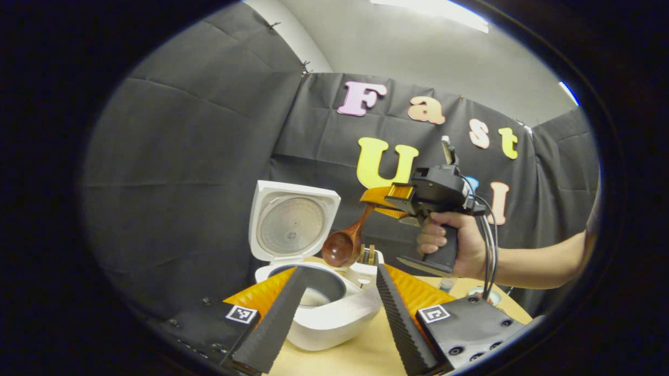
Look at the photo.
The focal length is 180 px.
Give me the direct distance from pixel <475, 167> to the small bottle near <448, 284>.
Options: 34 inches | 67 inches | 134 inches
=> 34 inches
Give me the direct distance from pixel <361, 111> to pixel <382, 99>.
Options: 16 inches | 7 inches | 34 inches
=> 7 inches
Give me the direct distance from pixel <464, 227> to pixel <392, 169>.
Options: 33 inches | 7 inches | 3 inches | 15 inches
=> 33 inches
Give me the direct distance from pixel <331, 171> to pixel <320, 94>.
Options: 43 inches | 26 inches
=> 26 inches
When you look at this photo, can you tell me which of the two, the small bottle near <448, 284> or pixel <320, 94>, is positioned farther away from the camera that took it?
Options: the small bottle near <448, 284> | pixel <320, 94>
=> pixel <320, 94>
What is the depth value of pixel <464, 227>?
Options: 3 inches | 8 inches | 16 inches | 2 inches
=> 8 inches
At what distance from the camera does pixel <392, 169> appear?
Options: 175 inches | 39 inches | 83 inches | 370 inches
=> 39 inches
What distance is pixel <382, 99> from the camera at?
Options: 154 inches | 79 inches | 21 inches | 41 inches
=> 41 inches
